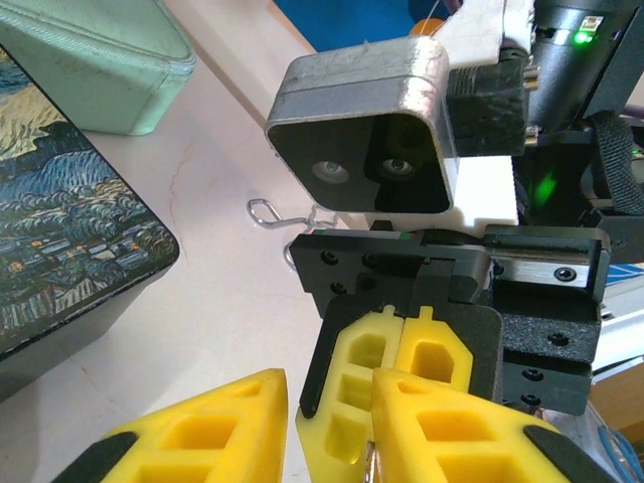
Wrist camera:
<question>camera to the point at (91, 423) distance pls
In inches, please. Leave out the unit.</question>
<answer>8.2</answer>
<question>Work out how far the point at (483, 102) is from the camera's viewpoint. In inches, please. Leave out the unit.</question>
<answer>3.3</answer>
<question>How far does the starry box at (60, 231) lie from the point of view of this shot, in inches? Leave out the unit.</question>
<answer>6.5</answer>
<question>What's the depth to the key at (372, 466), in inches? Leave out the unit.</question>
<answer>3.7</answer>
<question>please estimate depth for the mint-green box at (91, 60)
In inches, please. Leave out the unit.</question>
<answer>10.8</answer>
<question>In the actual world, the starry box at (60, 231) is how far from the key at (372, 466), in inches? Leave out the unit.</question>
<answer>6.1</answer>
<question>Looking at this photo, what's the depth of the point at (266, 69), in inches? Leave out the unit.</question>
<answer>26.1</answer>
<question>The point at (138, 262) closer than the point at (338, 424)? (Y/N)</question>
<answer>N.</answer>
